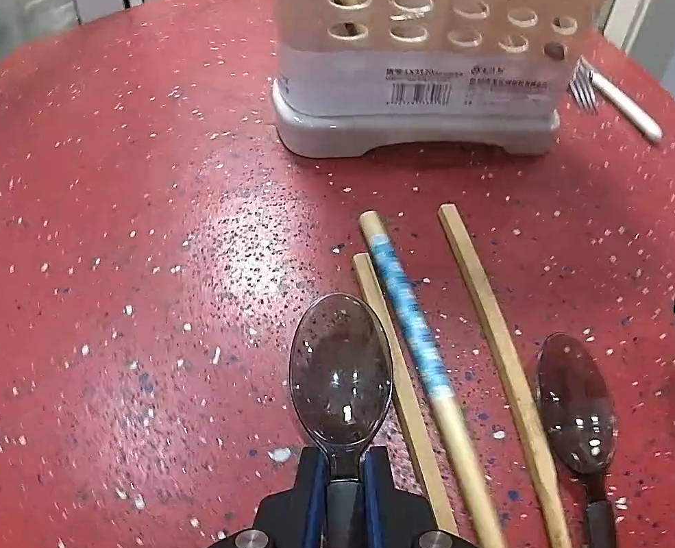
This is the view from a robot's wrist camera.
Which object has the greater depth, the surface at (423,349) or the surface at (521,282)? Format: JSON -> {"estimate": "surface at (521,282)"}
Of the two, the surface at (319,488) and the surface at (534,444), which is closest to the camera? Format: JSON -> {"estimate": "surface at (319,488)"}
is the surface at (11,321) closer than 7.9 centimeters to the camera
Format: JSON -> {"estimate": false}
